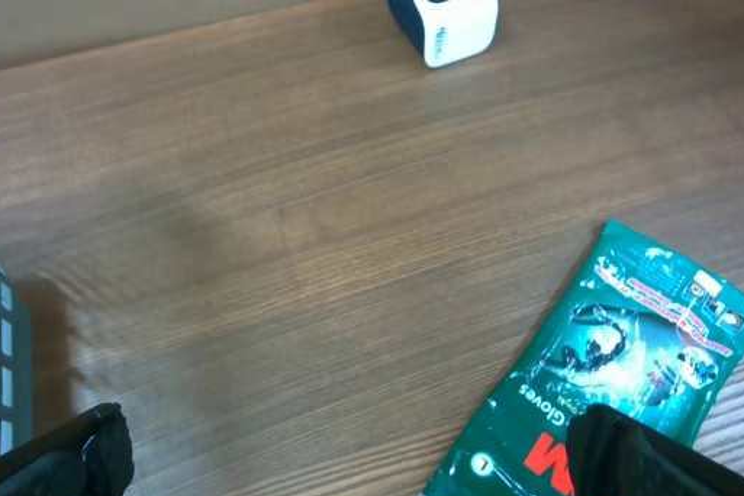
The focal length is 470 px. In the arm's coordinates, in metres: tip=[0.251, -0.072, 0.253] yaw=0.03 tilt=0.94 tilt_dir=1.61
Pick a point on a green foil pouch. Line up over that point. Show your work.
Green foil pouch: pixel (637, 348)
Where the gripper would land: (356, 484)
Gap right in the picture ≈ 0.217 m
Gap up in the picture ≈ 0.097 m
Picture right, in the arm's axes = (cos(yaw), sin(yaw)) = (cos(0.03), sin(0.03)) = (1.000, 0.030)
Picture up, in the arm's axes = (-sin(yaw), cos(yaw)) = (-0.030, 1.000)
Move = gap right · picture right + gap up · picture up = 0.217 · (1.000, 0.030) + 0.097 · (-0.030, 1.000) = (0.214, 0.104) m
New position = tip + move = (0.251, -0.072) + (0.214, 0.104) = (0.465, 0.032) m
Distance to move = √(0.214² + 0.104²) = 0.238 m
Lined up before the move (within 0.02 m)? 0.238 ≥ 0.02, so no
